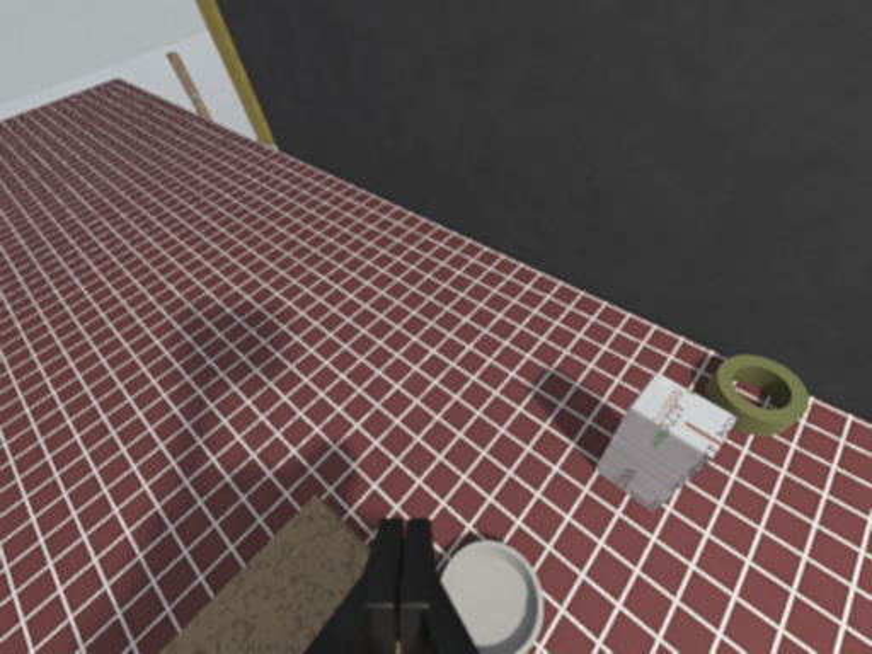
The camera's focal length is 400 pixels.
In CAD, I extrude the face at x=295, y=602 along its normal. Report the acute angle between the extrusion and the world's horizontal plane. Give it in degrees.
90 deg

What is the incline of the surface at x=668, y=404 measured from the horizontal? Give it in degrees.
0 deg

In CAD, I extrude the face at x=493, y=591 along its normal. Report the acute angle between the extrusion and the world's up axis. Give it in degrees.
0 deg

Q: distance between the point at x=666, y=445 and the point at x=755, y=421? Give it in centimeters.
11 centimetres

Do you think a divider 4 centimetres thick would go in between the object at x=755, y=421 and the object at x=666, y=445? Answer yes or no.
yes

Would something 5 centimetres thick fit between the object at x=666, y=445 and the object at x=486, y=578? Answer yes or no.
yes

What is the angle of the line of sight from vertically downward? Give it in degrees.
40 deg

